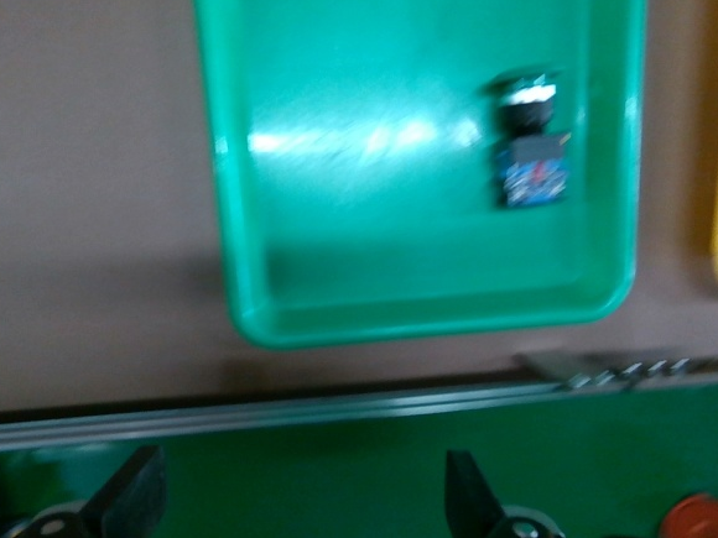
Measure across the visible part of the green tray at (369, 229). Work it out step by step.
Real size ≈ 25.3 cm
Edge pixels: (216, 168), (638, 168)
Size in pixels = 638 − 216 = 422 px
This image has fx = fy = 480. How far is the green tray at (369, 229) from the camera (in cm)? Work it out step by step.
Depth = focal length × real size ÷ size in pixels = 480 × 25.3 ÷ 422 = 28.8 cm
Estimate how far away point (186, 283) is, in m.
0.31
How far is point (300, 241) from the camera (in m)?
0.31
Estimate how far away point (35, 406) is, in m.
0.32
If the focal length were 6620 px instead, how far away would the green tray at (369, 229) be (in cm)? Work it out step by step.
Depth = focal length × real size ÷ size in pixels = 6620 × 25.3 ÷ 422 = 396.9 cm
